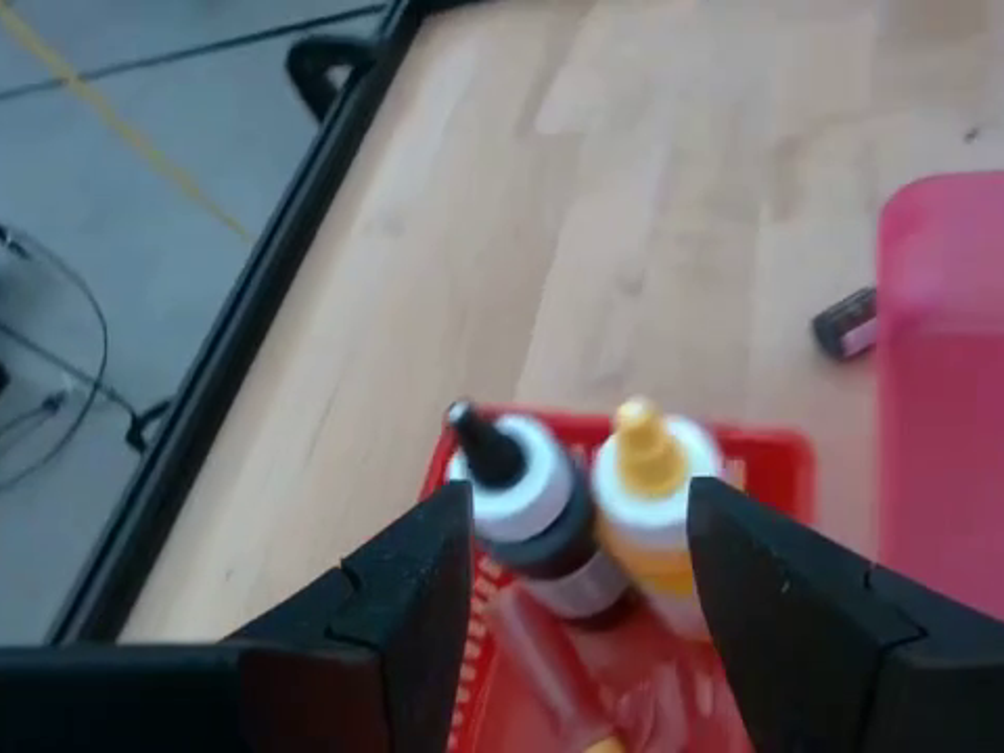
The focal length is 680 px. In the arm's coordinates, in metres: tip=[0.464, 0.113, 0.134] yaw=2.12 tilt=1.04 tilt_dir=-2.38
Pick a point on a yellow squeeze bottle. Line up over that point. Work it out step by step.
Yellow squeeze bottle: at (659, 450)
Where the gripper would land: (687, 686)
Error right in the picture ≈ 0.011 m, ignoring height (the point only appears left of the landing spot because of the viewpoint)
Error up in the picture ≈ 0.019 m
Picture right, in the arm's axes = (cos(yaw), sin(yaw)) = (cos(2.12), sin(2.12)) = (-0.522, 0.853)
Picture up, in the arm's axes = (-sin(yaw), cos(yaw)) = (-0.853, -0.522)
Move = error right × picture right + error up × picture up = 0.011 × (-0.522, 0.853) + 0.019 × (-0.853, -0.522) = (-0.022, -0.001) m
Target = tip + move = (0.464, 0.113) + (-0.022, -0.001) = (0.442, 0.112) m
Length of the move = √((-0.022)² + (-0.001)²) = 0.022 m
Already lined up (within 0.02 m)? 0.022 ≥ 0.02, so no
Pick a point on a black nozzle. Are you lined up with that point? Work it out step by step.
Black nozzle: at (496, 461)
Where the gripper would land: (687, 686)
Error right in the picture ≈ -0.024 m
Error up in the picture ≈ 0.026 m
Picture right, in the arm's axes = (cos(yaw), sin(yaw)) = (cos(2.12), sin(2.12)) = (-0.522, 0.853)
Picture up, in the arm's axes = (-sin(yaw), cos(yaw)) = (-0.853, -0.522)
Move = error right × picture right + error up × picture up = -0.024 × (-0.522, 0.853) + 0.026 × (-0.853, -0.522) = (-0.010, -0.034) m
Target = tip + move = (0.464, 0.113) + (-0.010, -0.034) = (0.454, 0.079) m
Length of the move = √((-0.010)² + (-0.034)²) = 0.035 m
Lined up (within 0.02 m)? 0.035 ≥ 0.02, so no
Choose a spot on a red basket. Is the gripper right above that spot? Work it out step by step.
Red basket: at (770, 459)
Where the gripper would land: (687, 686)
Error right in the picture ≈ 0.036 m
Error up in the picture ≈ 0.045 m
Picture right, in the arm's axes = (cos(yaw), sin(yaw)) = (cos(2.12), sin(2.12)) = (-0.522, 0.853)
Picture up, in the arm's axes = (-sin(yaw), cos(yaw)) = (-0.853, -0.522)
Move = error right × picture right + error up × picture up = 0.036 × (-0.522, 0.853) + 0.045 × (-0.853, -0.522) = (-0.057, 0.007) m
Target = tip + move = (0.464, 0.113) + (-0.057, 0.007) = (0.407, 0.120) m
Length of the move = √((-0.057)² + 0.007²) = 0.057 m
Lined up (within 0.02 m)? 0.057 ≥ 0.02, so no
